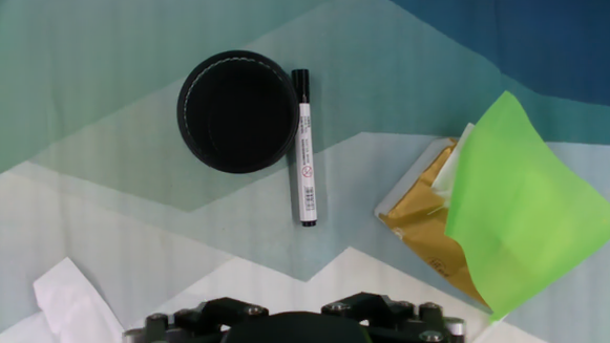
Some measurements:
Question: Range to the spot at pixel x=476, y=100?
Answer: 17.7 inches.

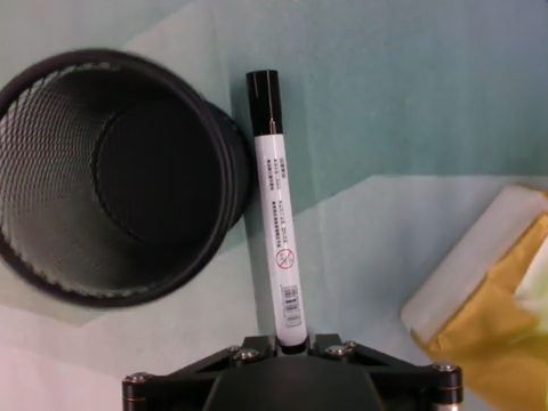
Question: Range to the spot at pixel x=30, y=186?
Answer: 8.2 inches.

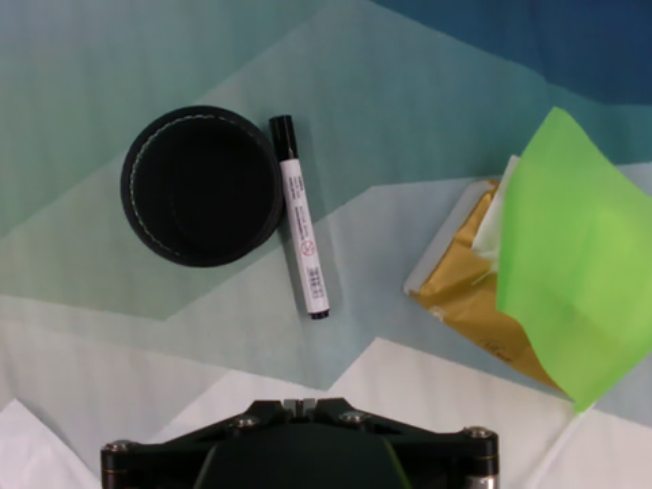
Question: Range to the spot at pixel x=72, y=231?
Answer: 17.0 inches.

